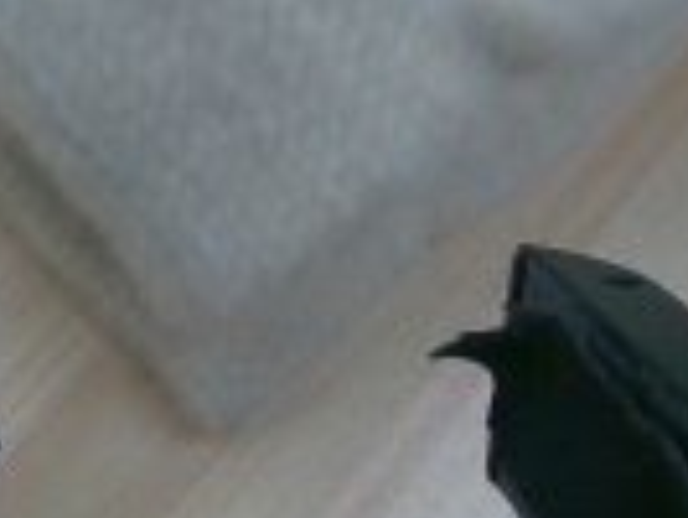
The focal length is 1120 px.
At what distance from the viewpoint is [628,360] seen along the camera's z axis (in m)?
0.095

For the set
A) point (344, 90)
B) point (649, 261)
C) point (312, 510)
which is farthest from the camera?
point (649, 261)

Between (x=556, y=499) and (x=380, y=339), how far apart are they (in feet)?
0.315

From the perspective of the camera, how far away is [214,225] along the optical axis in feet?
0.533

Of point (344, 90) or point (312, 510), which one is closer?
point (344, 90)

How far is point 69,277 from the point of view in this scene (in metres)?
0.176

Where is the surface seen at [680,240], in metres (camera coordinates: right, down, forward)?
(0.061, -0.003, 0.223)

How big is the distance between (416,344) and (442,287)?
0.012 metres

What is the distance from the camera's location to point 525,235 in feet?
0.701

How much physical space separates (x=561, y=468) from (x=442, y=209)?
79mm

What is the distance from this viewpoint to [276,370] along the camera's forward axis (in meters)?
0.180

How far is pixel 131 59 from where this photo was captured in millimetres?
157

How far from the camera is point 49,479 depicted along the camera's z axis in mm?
174

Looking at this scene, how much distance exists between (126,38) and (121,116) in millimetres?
11

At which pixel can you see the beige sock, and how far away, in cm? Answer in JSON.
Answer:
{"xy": [287, 75], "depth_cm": 15.9}

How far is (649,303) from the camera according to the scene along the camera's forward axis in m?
0.104

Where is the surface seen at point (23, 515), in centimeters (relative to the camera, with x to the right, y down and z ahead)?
(-5.1, 4.1, 17.1)
